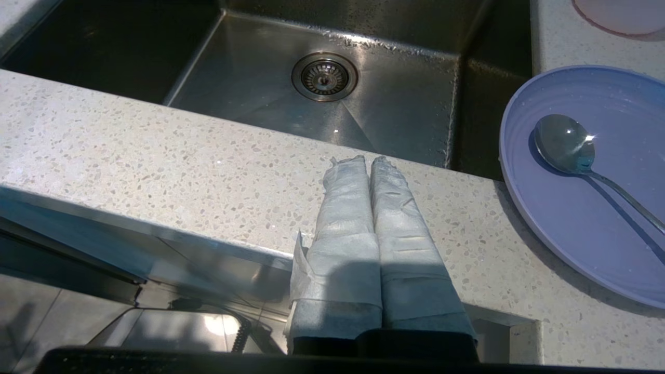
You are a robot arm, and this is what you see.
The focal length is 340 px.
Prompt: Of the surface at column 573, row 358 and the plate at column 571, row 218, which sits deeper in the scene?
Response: the plate at column 571, row 218

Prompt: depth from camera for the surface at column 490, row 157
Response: 385 mm

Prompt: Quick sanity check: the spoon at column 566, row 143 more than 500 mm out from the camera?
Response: no

